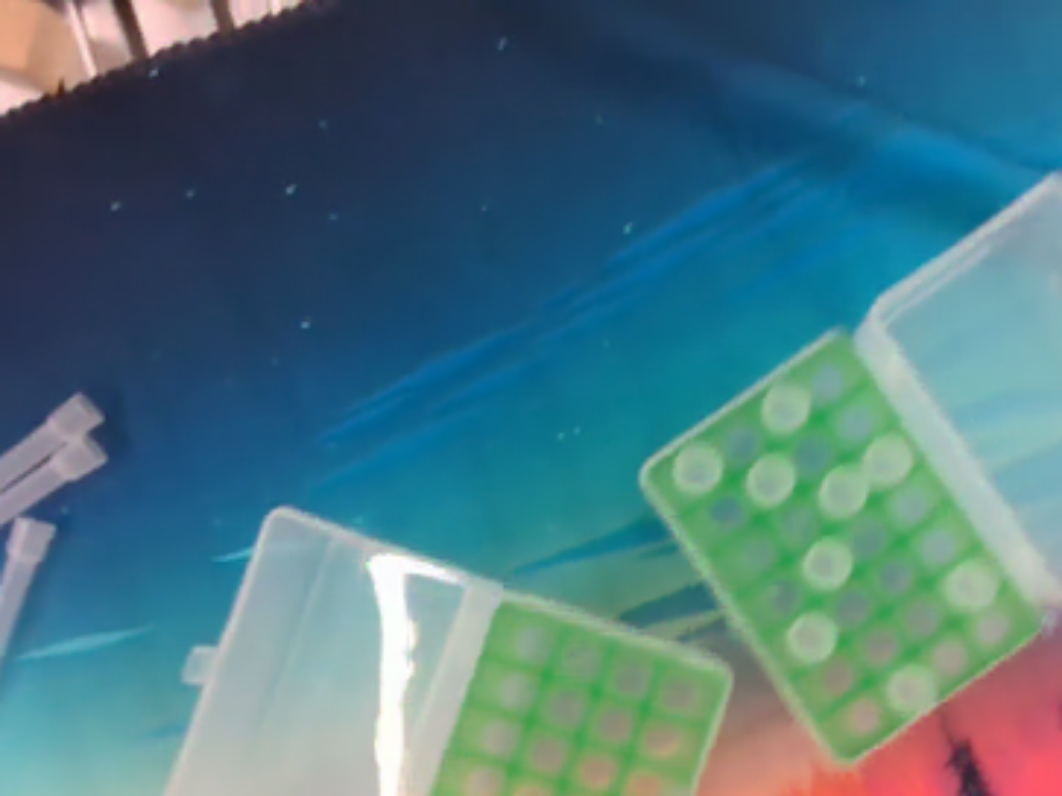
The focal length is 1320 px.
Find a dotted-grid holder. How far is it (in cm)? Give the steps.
Pixel: (876, 610)
Endpoints: (736, 401), (942, 700)
Apparent size = sqrt((942 - 736)^2 + (700 - 401)^2) = 363 px
Actual size: about 12.4 cm
Distance from the camera = focal length * actual size / apparent size = 1320 * 12.4 / 363 = 45.1 cm
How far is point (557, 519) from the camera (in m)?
0.583
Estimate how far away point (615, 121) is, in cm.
58.1
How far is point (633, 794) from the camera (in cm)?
45.3
